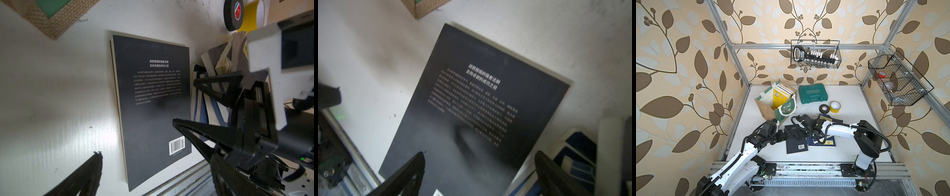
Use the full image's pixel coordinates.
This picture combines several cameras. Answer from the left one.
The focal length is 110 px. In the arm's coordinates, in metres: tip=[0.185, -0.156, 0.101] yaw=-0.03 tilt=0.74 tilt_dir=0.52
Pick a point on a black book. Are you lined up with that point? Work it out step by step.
Black book: pixel (153, 101)
Going straight down, the gripper lands at: (122, 130)
Offset right in the image ≈ 0.052 m
Offset up in the image ≈ 0.035 m
Image right, in the arm's axes = (cos(yaw), sin(yaw)) = (cos(-0.03), sin(-0.03)) = (1.000, -0.030)
Image up, in the arm's axes = (-sin(yaw), cos(yaw)) = (0.030, 1.000)
Move = offset right × image right + offset up × image up = 0.052 × (1.000, -0.030) + 0.035 × (0.030, 1.000) = (0.053, 0.033) m
New position = tip + move = (0.185, -0.156) + (0.053, 0.033) = (0.238, -0.123) m
Length of the move = √(0.053² + 0.033²) = 0.062 m
Lined up (within 0.02 m)? 0.062 ≥ 0.02, so no
